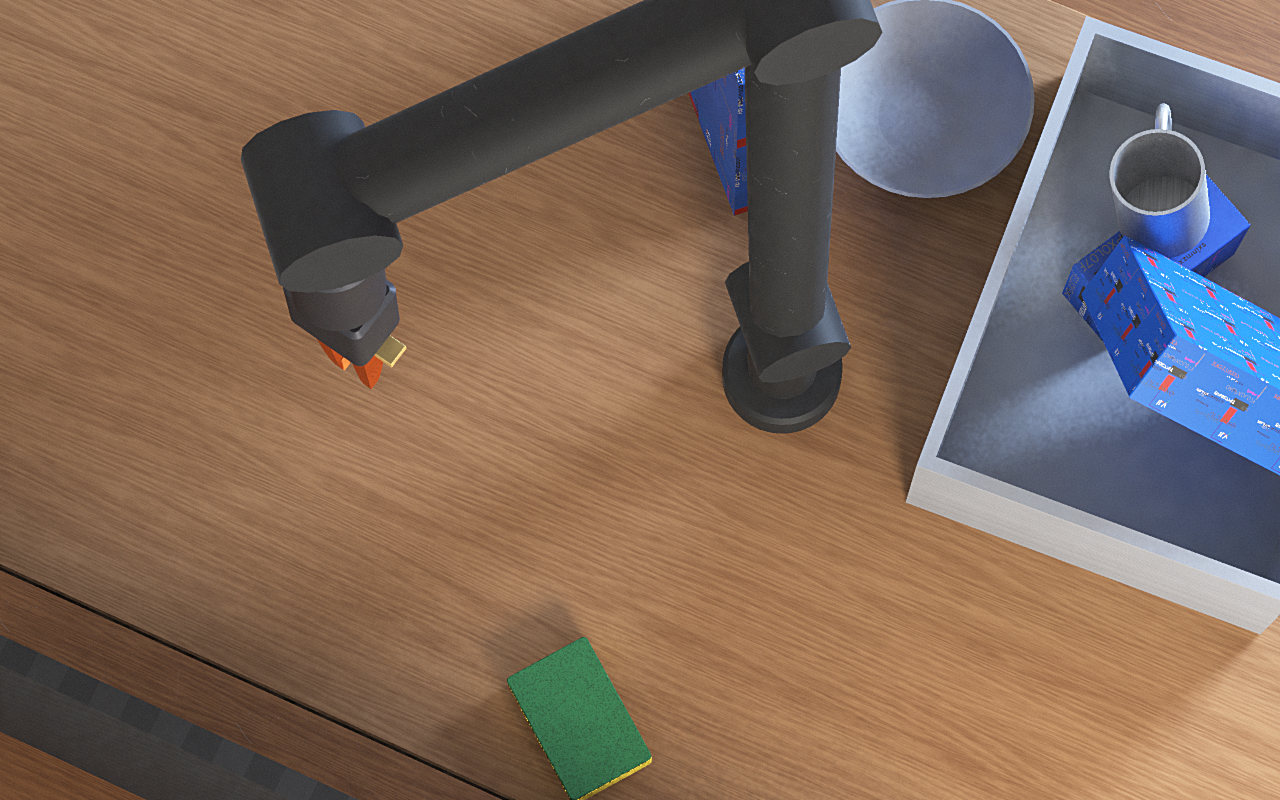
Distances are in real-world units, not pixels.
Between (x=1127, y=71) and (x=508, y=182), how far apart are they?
0.520 metres

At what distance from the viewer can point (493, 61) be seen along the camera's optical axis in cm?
237.7

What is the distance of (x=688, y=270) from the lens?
2322 millimetres

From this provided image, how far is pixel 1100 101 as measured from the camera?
2.352 m

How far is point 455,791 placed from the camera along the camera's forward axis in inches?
121.02

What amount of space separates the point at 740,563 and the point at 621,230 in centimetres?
30.1

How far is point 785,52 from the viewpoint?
1518mm

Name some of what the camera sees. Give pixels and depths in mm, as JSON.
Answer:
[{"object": "bowl", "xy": [934, 100], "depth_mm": 2354}]

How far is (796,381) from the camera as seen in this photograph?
2.211 meters

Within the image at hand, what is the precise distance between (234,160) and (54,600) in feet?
3.111

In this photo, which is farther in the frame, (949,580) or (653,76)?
(949,580)

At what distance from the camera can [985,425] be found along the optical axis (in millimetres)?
2277

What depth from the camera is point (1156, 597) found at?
88.12 inches

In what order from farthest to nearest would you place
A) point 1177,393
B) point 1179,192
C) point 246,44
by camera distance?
point 246,44
point 1179,192
point 1177,393

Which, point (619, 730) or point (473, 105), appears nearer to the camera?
point (473, 105)

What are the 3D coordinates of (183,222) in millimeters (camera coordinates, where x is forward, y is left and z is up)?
(2343, 383, 149)

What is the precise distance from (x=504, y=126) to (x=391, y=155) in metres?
0.068

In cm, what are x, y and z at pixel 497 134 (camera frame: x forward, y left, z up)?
(156.0, 8.0, 14.8)
